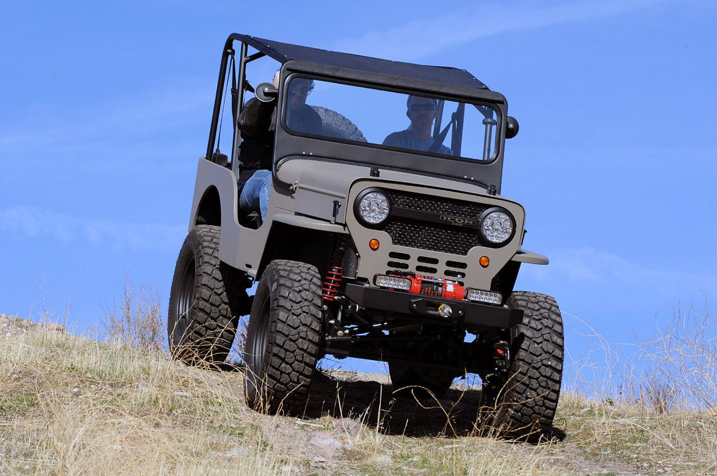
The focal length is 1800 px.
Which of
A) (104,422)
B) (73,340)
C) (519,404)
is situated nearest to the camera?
(104,422)

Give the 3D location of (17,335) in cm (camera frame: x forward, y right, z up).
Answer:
(1991, -378, -108)

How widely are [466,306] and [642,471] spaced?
1.76 m

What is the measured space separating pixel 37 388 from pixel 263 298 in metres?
1.88

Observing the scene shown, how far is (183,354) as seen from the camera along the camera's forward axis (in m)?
17.6

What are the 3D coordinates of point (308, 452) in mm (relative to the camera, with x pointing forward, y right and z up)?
(12047, -336, -1439)

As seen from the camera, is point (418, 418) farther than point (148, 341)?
No

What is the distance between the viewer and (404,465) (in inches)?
473

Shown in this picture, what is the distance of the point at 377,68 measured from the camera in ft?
54.3

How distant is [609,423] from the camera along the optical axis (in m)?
15.5

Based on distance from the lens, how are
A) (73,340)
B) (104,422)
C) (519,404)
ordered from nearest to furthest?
1. (104,422)
2. (519,404)
3. (73,340)

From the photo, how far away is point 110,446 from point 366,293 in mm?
2647

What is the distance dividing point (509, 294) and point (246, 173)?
395 centimetres

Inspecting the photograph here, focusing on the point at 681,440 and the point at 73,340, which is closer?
the point at 681,440

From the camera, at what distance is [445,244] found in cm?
1313

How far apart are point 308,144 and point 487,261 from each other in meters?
2.55

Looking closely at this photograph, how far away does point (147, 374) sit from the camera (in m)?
15.0

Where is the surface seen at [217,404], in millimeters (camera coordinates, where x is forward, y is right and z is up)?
(13664, -1075, -1266)

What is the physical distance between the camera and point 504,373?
45.1ft

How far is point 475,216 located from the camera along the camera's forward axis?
13227 millimetres

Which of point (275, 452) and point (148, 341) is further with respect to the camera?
point (148, 341)

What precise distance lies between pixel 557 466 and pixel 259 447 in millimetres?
2419

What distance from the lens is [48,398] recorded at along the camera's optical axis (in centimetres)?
1298
